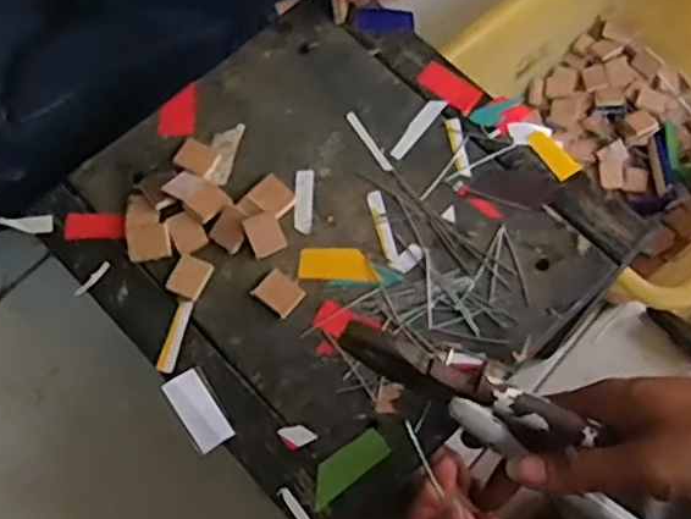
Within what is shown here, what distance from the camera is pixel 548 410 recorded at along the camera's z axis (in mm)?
381

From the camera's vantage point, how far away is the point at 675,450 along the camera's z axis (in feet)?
1.139

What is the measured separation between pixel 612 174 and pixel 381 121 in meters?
0.293

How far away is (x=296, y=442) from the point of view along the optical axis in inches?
16.66

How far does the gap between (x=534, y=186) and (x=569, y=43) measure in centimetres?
30.5

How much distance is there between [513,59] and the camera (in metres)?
0.681

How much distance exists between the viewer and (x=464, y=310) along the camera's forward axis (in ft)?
1.468

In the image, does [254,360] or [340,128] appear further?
[340,128]

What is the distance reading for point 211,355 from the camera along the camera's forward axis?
1.455 feet

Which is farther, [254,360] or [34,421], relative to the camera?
[34,421]

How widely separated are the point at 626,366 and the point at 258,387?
367 millimetres

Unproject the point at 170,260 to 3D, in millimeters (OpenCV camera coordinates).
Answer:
(-105, 1, 465)

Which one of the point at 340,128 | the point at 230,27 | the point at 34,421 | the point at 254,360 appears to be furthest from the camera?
the point at 230,27

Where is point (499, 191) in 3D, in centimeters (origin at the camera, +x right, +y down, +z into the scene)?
(9.5, -4.2, 47.8)

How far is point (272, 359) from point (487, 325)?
0.412 feet

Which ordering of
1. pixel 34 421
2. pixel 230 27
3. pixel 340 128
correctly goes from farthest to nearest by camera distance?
pixel 230 27, pixel 34 421, pixel 340 128

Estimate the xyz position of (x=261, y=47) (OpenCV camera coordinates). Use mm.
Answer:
(-56, -142, 524)

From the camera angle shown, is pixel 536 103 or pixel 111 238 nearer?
pixel 111 238

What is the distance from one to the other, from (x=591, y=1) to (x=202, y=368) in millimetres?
509

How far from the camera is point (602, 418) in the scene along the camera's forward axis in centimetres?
38.8

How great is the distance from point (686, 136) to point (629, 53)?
9.2 cm

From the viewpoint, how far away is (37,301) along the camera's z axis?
694 millimetres

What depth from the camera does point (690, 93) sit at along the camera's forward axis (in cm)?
70.2
